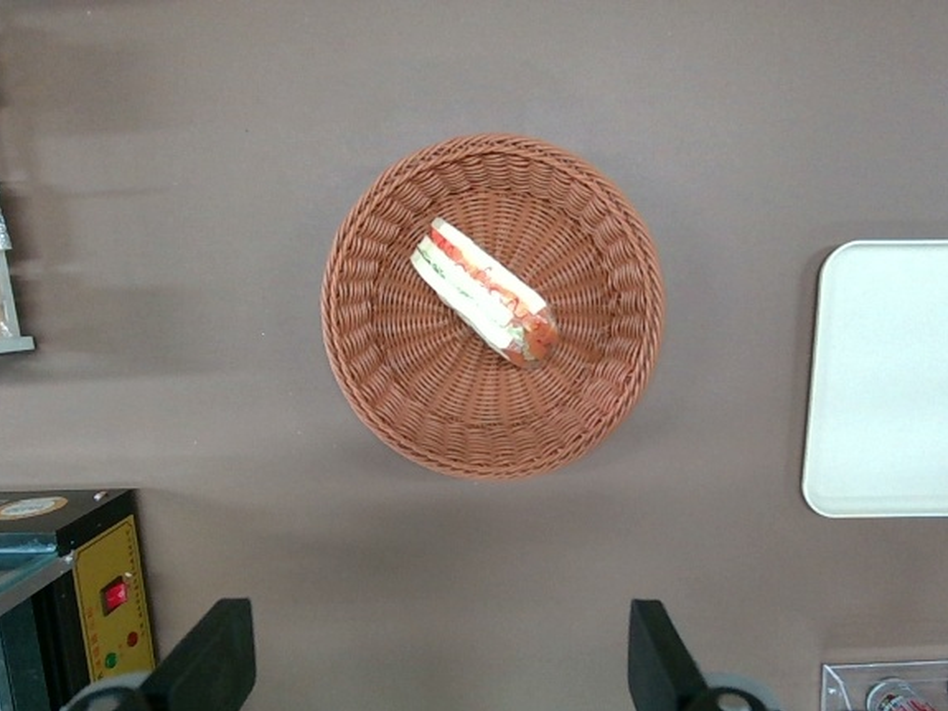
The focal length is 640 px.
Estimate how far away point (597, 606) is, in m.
0.655
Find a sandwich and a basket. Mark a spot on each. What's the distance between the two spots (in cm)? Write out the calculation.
Sandwich: pixel (485, 294), depth ≈ 49.4 cm
Basket: pixel (391, 388), depth ≈ 59.3 cm
Gap across the image ≈ 11.3 cm
Depth gap = 59.3 - 49.4 = 9.9 cm
Distance = √(gap across the image² + depth gap²) = √(11.3² + 9.9²) = 15.0 cm
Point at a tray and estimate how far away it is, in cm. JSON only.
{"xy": [920, 378], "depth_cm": 60.9}
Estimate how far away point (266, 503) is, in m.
0.636
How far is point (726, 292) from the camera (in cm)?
59.7
